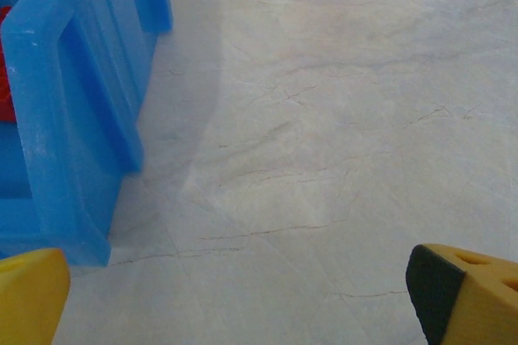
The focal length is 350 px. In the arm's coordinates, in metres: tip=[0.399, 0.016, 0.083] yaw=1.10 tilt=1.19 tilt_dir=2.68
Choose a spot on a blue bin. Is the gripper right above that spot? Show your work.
Blue bin: pixel (39, 180)
Where the gripper would land: (241, 328)
Error right in the image: about -0.068 m
Error up in the image: about 0.030 m
Image right, in the arm's axes = (cos(yaw), sin(yaw)) = (cos(1.10), sin(1.10)) = (0.454, 0.891)
Image up, in the arm's axes = (-sin(yaw), cos(yaw)) = (-0.891, 0.454)
Move = error right * image right + error up * image up = -0.068 * (0.454, 0.891) + 0.030 * (-0.891, 0.454) = (-0.058, -0.047) m
New position = tip + move = (0.399, 0.016) + (-0.058, -0.047) = (0.341, -0.031) m
Length of the move = sqrt((-0.058)^2 + (-0.047)^2) = 0.075 m
Lined up (within 0.02 m)? 0.075 >= 0.02, so no
